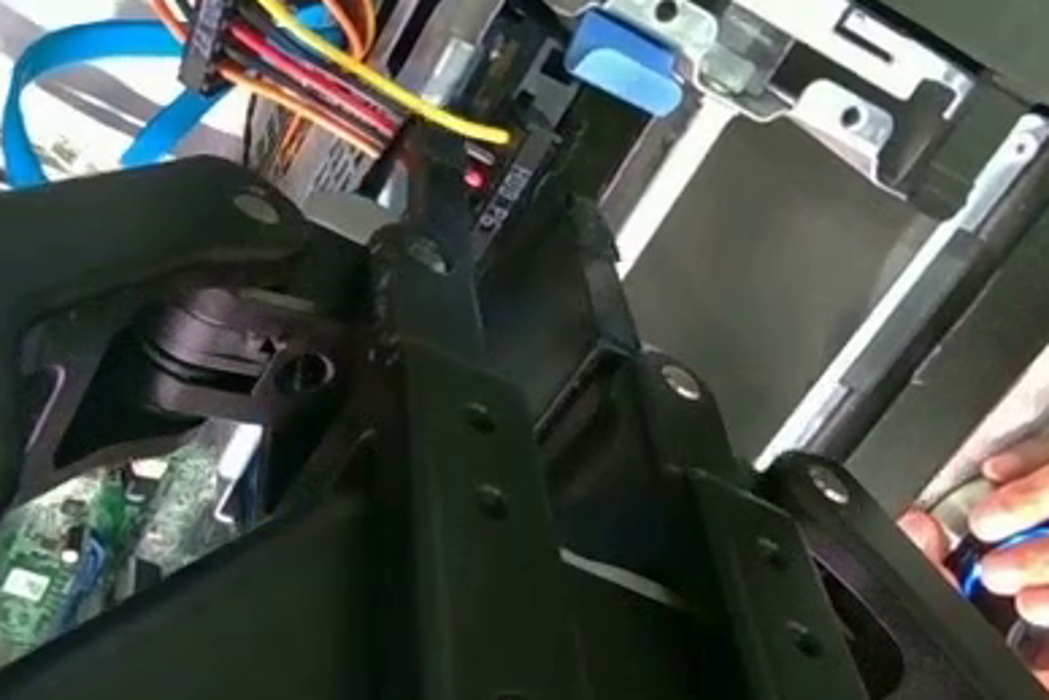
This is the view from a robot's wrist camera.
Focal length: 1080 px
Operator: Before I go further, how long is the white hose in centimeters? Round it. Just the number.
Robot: Can't see any white hose
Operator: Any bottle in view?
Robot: No
